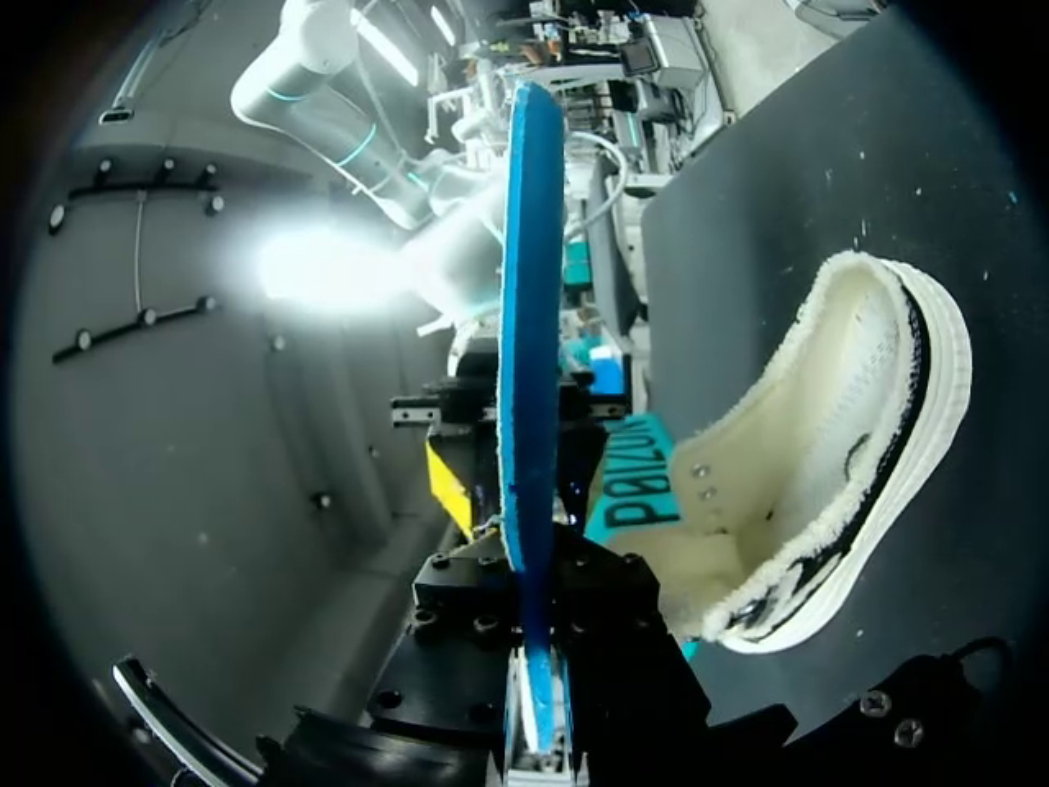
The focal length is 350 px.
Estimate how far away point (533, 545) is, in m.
0.078
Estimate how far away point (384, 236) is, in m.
3.312
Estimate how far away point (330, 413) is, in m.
2.775
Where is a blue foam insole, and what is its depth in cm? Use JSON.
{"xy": [530, 373], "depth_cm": 6.6}
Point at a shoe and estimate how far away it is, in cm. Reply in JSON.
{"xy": [792, 487], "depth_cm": 16.9}
